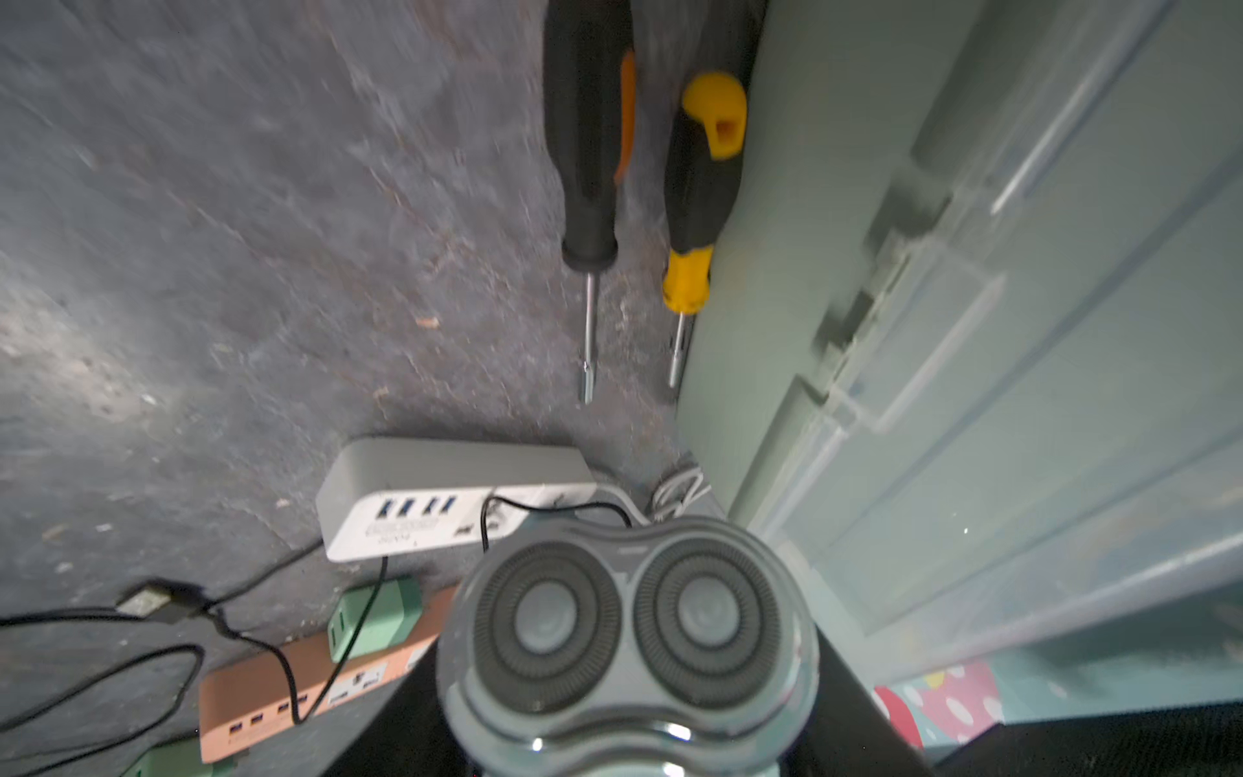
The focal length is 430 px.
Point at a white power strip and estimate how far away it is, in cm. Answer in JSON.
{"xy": [403, 492], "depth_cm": 20.0}
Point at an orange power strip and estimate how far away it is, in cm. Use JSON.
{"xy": [243, 691], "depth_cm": 25.7}
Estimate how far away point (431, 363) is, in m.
0.20
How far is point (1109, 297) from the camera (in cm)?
10.5
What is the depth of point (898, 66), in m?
0.12
